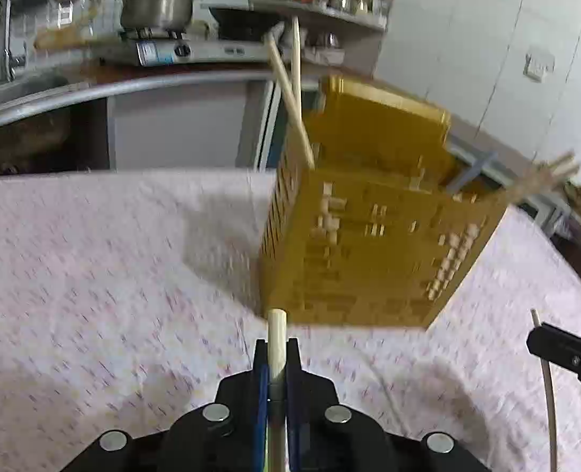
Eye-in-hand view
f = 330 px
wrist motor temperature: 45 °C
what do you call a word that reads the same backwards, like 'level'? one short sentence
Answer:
It's called a palindrome.
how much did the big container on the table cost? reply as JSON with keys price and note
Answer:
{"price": null, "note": "can't tell the price from a photo"}
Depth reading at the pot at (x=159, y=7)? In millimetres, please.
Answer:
780
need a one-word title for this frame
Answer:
Tabletop
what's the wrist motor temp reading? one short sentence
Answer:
The wrist motor temperature is 45 °C.
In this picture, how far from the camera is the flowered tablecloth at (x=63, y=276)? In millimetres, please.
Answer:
215
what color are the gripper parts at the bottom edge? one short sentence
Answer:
The gripper parts are black.
